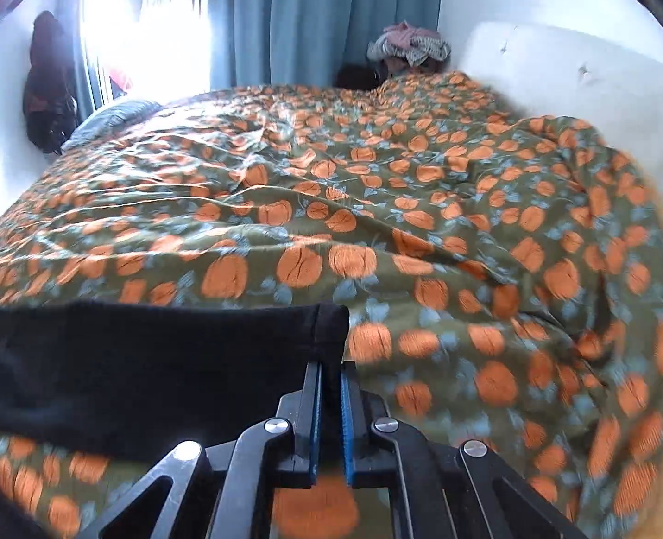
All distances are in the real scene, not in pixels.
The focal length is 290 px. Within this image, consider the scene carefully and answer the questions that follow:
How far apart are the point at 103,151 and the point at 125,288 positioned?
0.751m

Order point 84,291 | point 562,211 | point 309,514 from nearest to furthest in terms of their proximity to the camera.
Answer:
point 309,514 < point 84,291 < point 562,211

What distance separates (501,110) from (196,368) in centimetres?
95.8

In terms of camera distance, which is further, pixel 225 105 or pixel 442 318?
pixel 225 105

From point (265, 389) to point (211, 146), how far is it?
589 mm

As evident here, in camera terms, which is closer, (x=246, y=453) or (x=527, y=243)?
(x=246, y=453)

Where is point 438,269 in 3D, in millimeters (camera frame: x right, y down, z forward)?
(104, -1, 266)

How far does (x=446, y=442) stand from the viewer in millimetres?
153

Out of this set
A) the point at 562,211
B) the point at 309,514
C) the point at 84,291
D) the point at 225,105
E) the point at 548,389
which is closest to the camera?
the point at 309,514

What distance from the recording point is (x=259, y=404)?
0.123 metres

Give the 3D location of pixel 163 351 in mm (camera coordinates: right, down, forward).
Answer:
(-90, 42, 129)

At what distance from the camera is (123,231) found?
32.2 centimetres

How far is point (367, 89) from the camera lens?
172.5 cm

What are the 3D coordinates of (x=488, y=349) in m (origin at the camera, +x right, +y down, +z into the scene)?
(0.127, 0.061, 0.198)

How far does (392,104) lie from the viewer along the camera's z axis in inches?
30.59

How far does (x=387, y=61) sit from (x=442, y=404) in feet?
6.804

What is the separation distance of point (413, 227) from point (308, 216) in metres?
0.124

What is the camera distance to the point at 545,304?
248mm

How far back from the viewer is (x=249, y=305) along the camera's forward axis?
23.9cm

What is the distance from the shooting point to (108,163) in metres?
0.534

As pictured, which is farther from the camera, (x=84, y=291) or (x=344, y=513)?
(x=84, y=291)

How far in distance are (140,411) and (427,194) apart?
0.428 m

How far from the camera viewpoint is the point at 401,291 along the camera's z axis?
0.247 m
